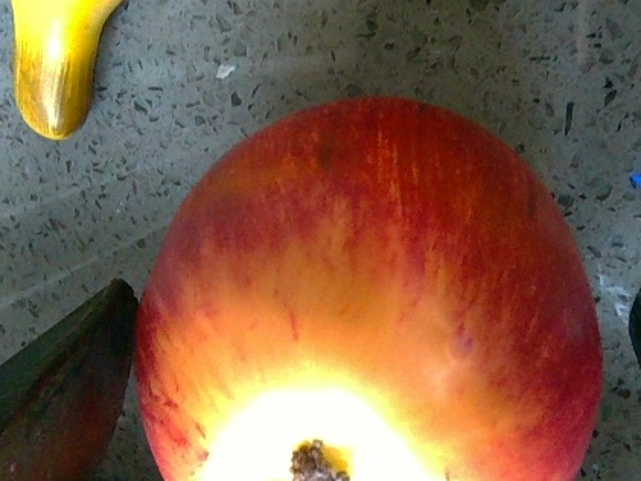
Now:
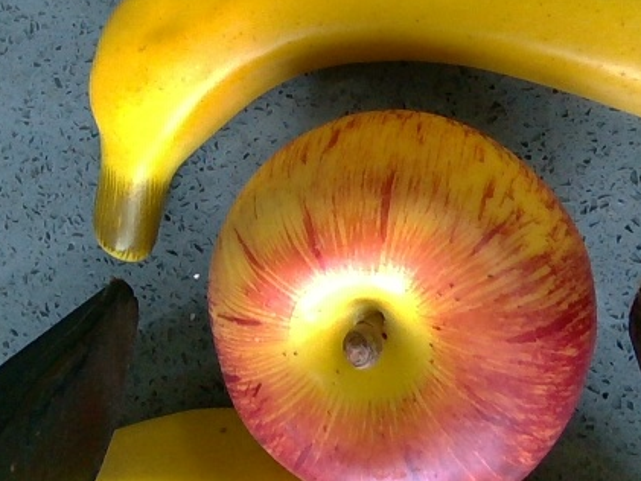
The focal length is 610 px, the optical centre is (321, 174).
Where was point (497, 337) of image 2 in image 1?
moved
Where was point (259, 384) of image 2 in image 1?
moved
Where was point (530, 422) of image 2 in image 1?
moved
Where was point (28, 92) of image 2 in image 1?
out of view
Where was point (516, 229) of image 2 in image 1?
moved
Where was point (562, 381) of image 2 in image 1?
moved
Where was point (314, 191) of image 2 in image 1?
moved
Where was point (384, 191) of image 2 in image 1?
moved
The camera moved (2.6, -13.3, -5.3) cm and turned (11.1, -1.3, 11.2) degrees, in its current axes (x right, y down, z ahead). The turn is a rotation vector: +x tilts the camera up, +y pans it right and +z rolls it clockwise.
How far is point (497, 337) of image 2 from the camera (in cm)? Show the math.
In image 1: it moved, so can't triangulate
Depth ≈ 9.2 cm
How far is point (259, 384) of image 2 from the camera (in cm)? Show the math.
In image 1: it moved, so can't triangulate
Depth ≈ 10.4 cm
